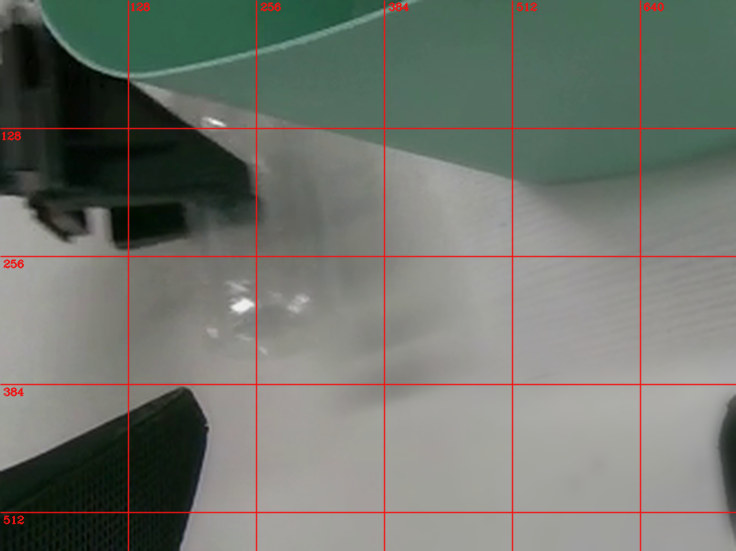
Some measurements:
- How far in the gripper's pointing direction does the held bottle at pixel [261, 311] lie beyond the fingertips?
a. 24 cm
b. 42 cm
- a
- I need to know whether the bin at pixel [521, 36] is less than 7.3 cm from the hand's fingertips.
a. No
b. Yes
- a
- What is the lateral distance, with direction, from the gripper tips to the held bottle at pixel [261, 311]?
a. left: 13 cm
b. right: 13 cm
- a
